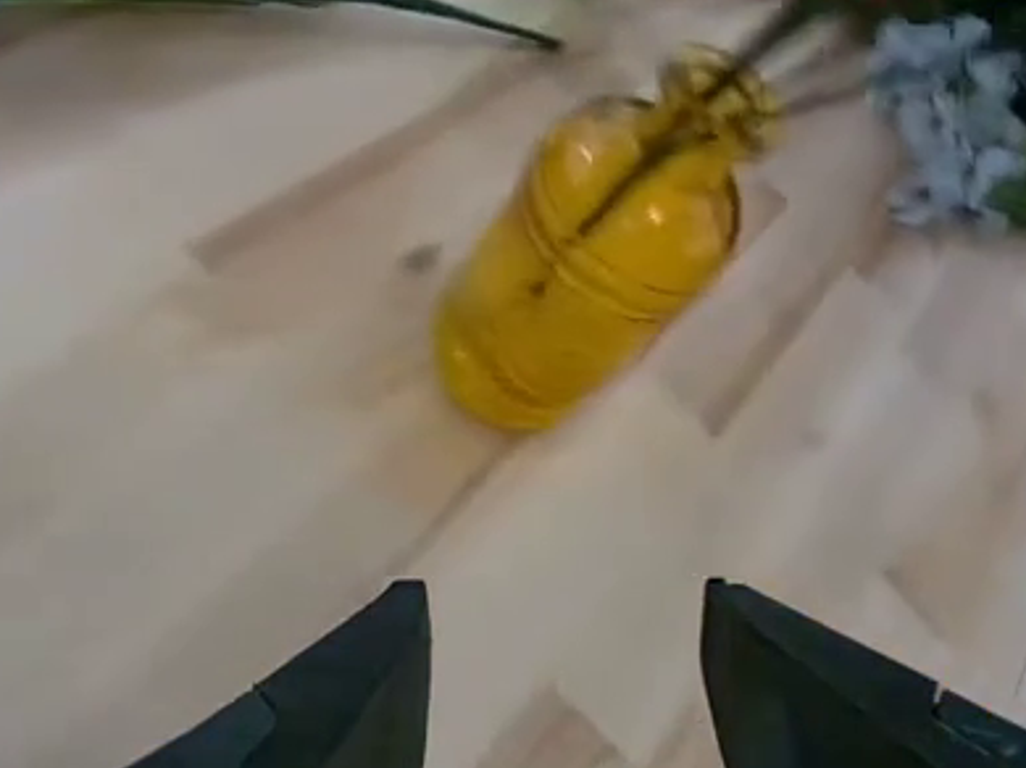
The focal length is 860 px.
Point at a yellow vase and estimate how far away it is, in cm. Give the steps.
Pixel: (601, 253)
Edges: (531, 163), (680, 312)
Size in pixels = sqrt((680 - 531)^2 + (312 - 163)^2) = 211 px
Actual size ≈ 5.9 cm
Depth = focal length * actual size / size in pixels = 860 * 5.9 / 211 = 24.0 cm
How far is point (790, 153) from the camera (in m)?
0.444
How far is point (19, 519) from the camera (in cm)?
22.2
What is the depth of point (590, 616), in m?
0.282
